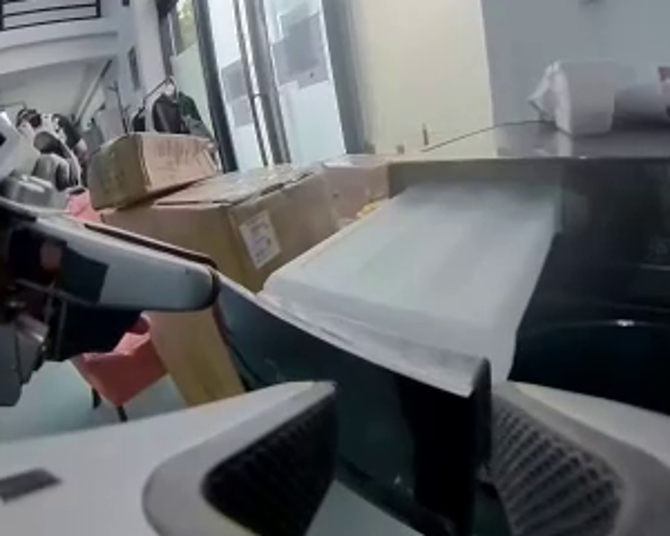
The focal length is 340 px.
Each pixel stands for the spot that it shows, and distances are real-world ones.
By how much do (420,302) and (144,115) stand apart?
3.396 metres

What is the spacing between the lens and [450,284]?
0.158 meters

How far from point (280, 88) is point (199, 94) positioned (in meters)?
1.250

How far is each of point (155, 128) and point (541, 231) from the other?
301.8 cm

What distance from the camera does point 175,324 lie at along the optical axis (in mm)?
852

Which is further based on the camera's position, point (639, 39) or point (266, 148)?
point (266, 148)

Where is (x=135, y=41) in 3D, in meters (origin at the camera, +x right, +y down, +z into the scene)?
(-2.316, -2.321, 3.046)

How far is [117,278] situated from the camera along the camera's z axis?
159mm

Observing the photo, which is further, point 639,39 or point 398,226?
point 639,39

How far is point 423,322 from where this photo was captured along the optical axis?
0.147 meters

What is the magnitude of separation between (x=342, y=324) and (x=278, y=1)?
2.540 meters

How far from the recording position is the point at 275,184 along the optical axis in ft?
2.315

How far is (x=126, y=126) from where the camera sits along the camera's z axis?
10.337 ft

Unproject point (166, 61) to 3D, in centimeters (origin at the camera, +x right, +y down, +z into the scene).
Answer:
(-198.0, -217.5, 325.0)

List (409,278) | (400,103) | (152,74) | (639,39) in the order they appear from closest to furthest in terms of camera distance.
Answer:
(409,278) → (639,39) → (400,103) → (152,74)

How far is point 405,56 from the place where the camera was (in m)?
1.449

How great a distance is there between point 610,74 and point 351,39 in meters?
1.750

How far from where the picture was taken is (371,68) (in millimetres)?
1620

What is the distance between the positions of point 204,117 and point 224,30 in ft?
2.720

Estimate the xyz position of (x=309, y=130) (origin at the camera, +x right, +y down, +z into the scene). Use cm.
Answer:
(-20.0, -92.4, 219.3)

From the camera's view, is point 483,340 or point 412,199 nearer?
point 483,340

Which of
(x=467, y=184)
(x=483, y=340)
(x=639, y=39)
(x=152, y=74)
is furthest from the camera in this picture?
(x=152, y=74)

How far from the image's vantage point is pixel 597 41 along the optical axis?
26.12 inches
